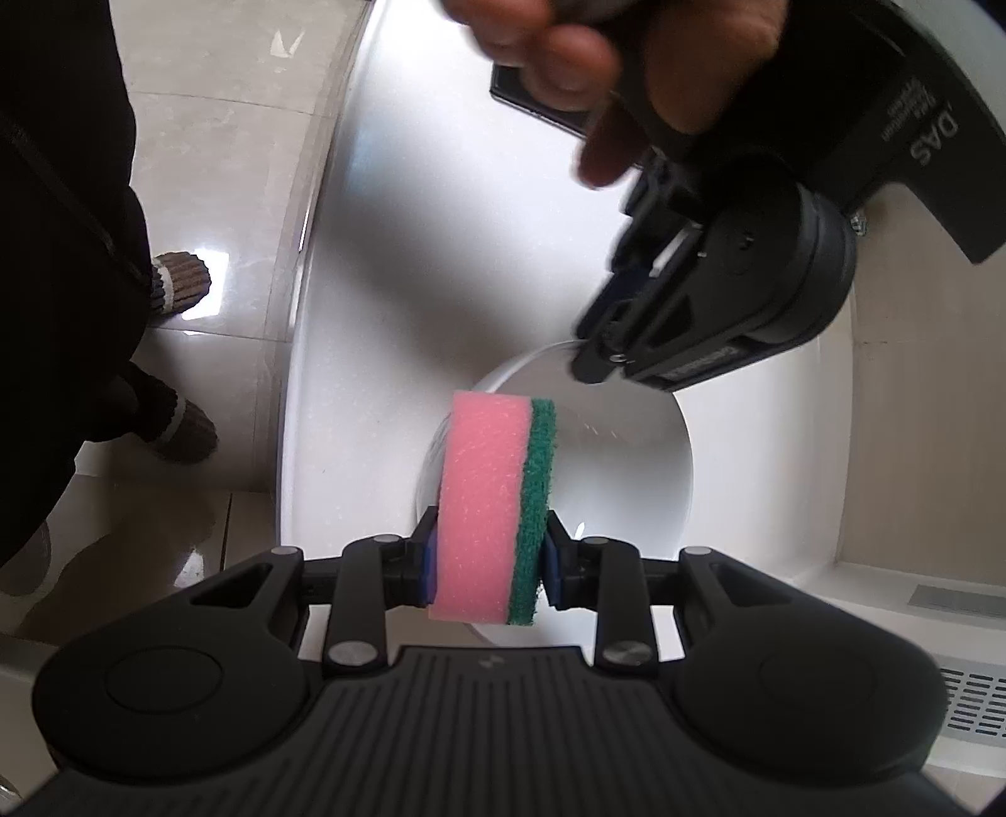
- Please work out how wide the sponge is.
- 26 millimeters.
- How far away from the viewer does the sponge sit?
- 116 millimeters.
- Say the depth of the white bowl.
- 257 millimeters.
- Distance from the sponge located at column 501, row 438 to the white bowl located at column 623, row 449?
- 160 millimeters.
